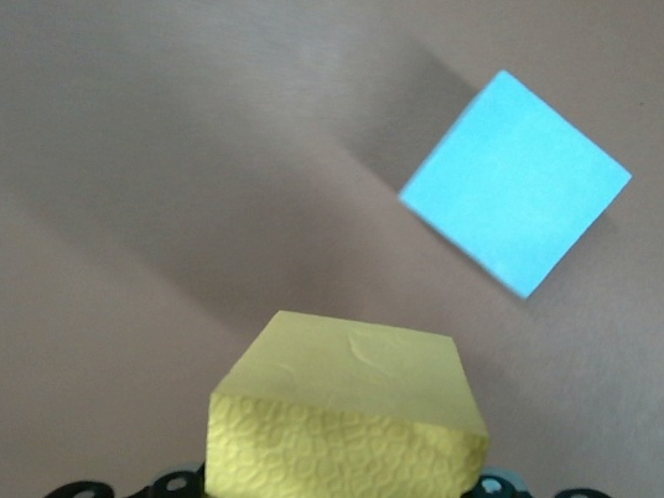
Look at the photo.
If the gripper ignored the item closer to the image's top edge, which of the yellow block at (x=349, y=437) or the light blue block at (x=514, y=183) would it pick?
the yellow block
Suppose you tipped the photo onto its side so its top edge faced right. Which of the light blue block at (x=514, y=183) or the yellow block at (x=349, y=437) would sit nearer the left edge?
the yellow block
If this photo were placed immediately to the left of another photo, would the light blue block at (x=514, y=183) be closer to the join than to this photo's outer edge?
yes
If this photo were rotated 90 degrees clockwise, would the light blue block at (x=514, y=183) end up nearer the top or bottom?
bottom
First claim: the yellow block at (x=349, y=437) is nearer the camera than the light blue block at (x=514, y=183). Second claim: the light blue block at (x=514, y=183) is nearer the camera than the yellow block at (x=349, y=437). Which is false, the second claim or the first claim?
the second claim
